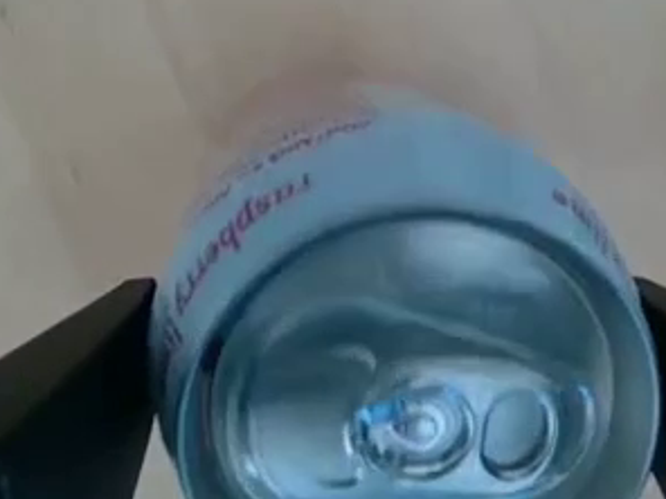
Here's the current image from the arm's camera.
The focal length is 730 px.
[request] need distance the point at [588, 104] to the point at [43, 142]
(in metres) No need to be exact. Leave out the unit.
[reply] 0.15
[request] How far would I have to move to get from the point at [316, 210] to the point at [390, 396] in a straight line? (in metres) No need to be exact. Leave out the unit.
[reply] 0.02
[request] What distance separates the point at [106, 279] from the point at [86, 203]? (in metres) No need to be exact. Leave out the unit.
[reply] 0.02
